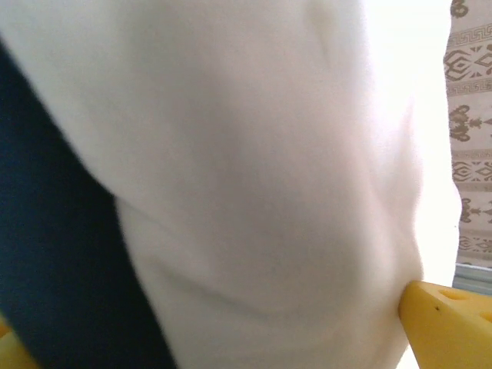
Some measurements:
distance from fingertips to the dark garment at (74, 303)	2.0 in.
